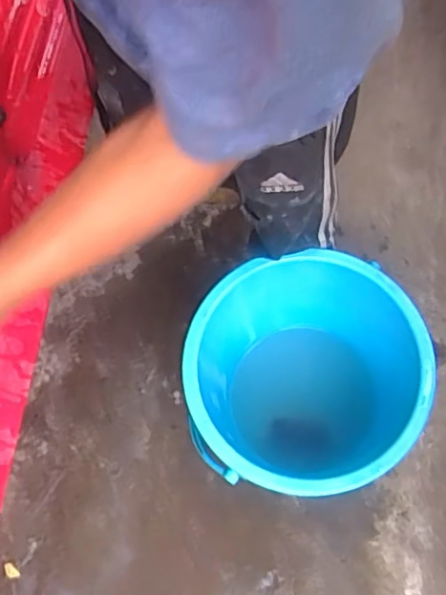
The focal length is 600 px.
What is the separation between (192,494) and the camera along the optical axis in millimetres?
1062

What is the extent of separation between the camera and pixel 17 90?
642mm

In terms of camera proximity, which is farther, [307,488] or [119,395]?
[119,395]

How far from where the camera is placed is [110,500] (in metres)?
1.072

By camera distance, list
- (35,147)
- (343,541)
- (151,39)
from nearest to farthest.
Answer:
(151,39), (35,147), (343,541)

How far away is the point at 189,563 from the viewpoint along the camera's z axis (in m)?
1.020

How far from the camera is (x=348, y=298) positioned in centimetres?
88.4

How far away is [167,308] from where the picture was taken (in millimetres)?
1188

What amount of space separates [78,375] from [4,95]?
0.631m

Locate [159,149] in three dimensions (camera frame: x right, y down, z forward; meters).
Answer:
(-0.038, -0.091, 0.368)

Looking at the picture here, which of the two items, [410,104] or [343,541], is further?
[410,104]

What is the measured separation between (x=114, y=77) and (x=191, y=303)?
0.585m

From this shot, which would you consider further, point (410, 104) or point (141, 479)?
point (410, 104)

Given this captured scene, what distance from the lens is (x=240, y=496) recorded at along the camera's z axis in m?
1.051

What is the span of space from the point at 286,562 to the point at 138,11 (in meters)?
0.933

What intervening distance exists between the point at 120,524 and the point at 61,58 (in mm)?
762

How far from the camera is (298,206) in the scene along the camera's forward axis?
2.105ft

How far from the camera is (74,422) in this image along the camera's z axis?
1.116 metres

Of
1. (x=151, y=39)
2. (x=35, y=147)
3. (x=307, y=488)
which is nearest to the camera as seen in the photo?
(x=151, y=39)

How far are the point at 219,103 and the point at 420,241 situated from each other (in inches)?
38.54

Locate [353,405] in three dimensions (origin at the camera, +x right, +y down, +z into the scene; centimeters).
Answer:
(22.3, 18.3, 100.7)

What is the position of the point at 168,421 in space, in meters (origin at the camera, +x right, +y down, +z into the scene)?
(-0.099, 0.228, 1.115)

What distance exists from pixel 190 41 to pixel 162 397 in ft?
3.039
